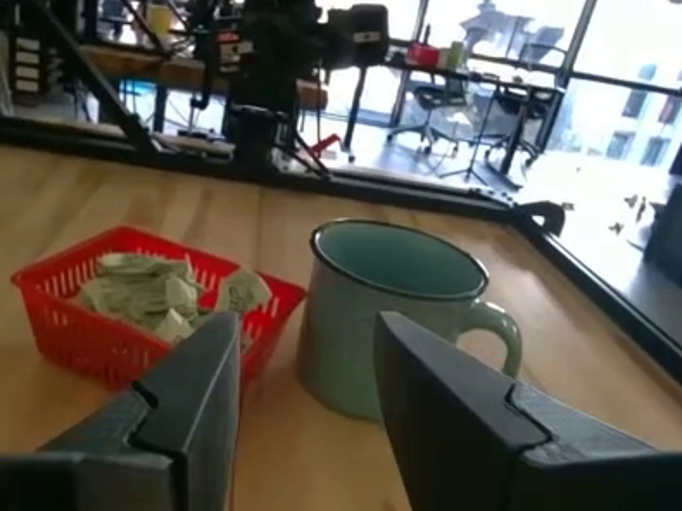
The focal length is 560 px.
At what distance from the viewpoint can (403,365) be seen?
94 mm

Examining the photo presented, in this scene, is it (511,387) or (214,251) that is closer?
(511,387)

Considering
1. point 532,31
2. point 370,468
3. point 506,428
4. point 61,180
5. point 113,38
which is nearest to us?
point 506,428

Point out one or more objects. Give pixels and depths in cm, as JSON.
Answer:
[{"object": "cup", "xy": [342, 334], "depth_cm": 33.1}, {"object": "bin", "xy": [140, 328], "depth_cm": 30.4}]

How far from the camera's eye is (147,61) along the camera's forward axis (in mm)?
1555

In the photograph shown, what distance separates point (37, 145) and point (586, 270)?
2.174 feet

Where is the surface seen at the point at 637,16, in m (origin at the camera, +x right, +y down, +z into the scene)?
(2.081, -1.697, 4.252)

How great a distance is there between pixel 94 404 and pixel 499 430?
0.291m

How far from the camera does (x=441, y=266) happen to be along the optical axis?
389 millimetres

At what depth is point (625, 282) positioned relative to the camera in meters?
3.018

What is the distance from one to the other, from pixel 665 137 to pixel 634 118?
26.1 centimetres

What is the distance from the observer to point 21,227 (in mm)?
475

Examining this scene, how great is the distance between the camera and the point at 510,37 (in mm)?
4285

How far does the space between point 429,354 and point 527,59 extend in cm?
468.6

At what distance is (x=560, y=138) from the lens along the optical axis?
14.732ft

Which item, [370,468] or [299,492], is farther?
[370,468]

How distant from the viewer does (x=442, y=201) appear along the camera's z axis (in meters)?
0.772

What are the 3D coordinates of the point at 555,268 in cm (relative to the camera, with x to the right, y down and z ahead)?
(23.8, 1.4, 67.2)
